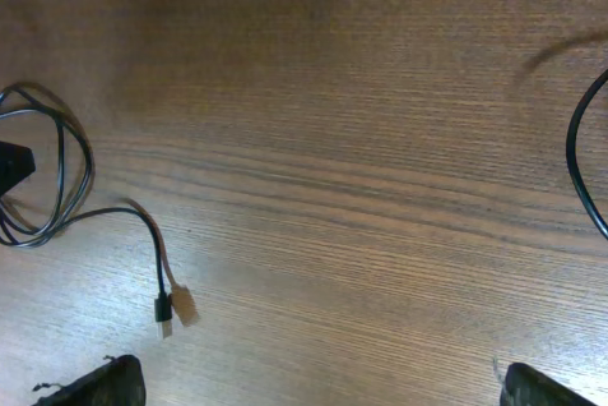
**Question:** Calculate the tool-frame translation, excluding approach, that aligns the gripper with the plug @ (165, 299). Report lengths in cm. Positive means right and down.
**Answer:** -12.1, 10.4

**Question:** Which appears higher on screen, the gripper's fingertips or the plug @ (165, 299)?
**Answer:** the plug @ (165, 299)

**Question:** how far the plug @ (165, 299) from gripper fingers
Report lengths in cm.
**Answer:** 24.4

